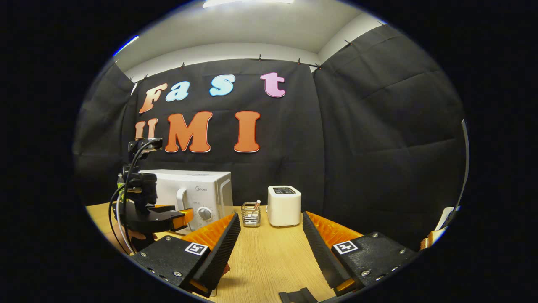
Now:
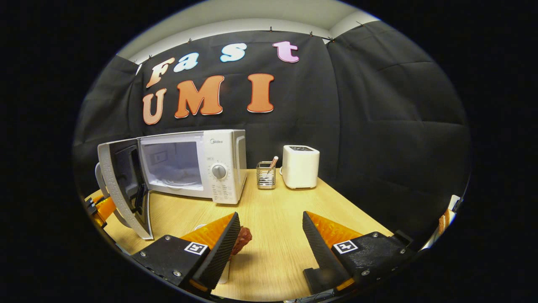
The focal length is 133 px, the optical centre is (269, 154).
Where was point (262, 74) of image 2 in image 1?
[249, 111]
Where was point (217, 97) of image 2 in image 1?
[205, 134]
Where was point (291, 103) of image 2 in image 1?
[276, 141]
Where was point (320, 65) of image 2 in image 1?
[305, 98]
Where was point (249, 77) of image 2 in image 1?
[236, 115]
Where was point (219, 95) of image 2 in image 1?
[207, 133]
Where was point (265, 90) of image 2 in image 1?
[252, 129]
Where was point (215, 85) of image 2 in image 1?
[204, 121]
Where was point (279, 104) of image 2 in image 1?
[265, 144]
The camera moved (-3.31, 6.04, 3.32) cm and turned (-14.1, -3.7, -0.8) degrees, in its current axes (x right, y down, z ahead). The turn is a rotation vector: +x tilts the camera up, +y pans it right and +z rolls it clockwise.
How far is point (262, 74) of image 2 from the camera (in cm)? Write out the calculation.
Same point in image 1: (249, 111)
Lens distortion: too large to triangulate
Depth: about 70.3 cm
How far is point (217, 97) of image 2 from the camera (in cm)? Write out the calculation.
Same point in image 1: (205, 134)
Lens distortion: too large to triangulate
Depth: about 70.1 cm
